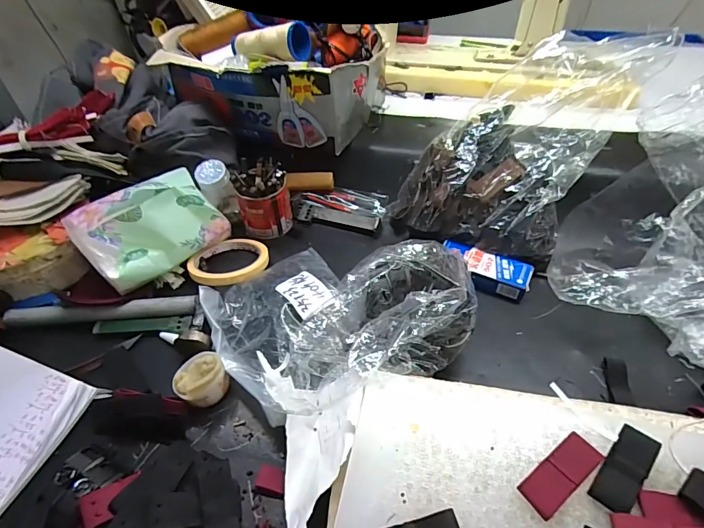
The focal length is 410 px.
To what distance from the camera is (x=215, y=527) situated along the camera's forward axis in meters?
0.30

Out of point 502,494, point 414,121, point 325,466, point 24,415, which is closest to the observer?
point 502,494

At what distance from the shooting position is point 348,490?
290mm

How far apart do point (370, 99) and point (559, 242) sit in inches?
13.73

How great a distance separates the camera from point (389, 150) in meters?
0.56

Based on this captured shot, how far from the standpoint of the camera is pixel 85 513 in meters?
0.30

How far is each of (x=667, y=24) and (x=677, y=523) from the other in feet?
7.48

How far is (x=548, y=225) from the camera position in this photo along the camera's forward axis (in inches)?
18.83

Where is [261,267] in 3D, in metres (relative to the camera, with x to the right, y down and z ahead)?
(-0.107, 0.004, 0.487)

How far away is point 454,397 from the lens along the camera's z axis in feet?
1.10

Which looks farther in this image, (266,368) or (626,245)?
(626,245)

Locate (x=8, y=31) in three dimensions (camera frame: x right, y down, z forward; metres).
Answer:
(-1.159, -0.784, 1.387)

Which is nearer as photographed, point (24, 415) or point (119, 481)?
point (119, 481)

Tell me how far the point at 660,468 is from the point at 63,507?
1.433 ft

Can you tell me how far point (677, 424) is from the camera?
13.15 inches

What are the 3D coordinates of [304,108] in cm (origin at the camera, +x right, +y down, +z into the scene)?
(-5.8, -19.0, 50.2)

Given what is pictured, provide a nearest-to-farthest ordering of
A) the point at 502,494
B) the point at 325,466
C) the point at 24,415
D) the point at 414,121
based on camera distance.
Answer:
the point at 502,494 < the point at 325,466 < the point at 24,415 < the point at 414,121

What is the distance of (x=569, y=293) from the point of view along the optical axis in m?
0.44

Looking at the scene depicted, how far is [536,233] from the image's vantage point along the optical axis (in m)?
0.47

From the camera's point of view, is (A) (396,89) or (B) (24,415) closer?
(B) (24,415)

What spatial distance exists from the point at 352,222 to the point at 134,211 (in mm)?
258

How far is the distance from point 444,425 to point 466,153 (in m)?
0.31

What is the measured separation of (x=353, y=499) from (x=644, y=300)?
351 mm
